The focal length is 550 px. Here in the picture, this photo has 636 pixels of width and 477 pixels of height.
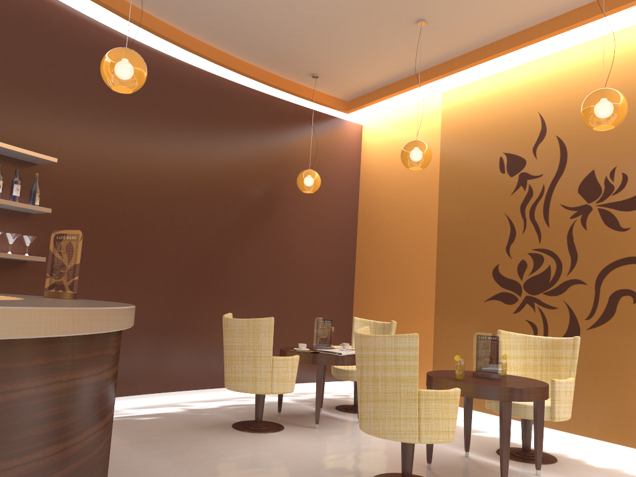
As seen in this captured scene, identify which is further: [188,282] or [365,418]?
[188,282]

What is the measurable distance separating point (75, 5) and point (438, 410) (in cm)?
492

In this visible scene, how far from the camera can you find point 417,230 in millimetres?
6988

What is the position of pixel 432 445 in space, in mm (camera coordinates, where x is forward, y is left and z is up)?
(4063, -845, -1528)

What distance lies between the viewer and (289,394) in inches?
273

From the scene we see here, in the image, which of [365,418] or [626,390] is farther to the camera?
[626,390]

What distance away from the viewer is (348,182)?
7.91 meters

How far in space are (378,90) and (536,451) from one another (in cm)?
481

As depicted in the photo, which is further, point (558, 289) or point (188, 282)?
point (188, 282)

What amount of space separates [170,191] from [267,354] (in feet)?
7.68

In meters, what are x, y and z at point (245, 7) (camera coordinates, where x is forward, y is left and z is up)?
(5.41, 0.72, 2.27)

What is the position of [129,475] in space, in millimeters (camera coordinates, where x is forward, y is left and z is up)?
(3523, 1206, -1515)

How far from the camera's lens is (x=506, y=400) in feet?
12.1

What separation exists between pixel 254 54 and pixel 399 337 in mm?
4304

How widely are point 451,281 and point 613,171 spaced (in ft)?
6.97

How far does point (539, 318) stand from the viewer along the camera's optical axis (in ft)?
18.1

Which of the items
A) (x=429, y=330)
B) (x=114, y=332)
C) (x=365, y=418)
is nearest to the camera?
(x=114, y=332)

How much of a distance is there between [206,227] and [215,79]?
1772mm

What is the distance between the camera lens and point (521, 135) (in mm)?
5918

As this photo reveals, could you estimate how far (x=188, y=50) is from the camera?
612 cm

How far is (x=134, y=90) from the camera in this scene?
370cm

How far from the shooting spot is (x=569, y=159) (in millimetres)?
5436

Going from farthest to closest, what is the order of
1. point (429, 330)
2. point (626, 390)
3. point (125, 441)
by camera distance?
point (429, 330) → point (626, 390) → point (125, 441)
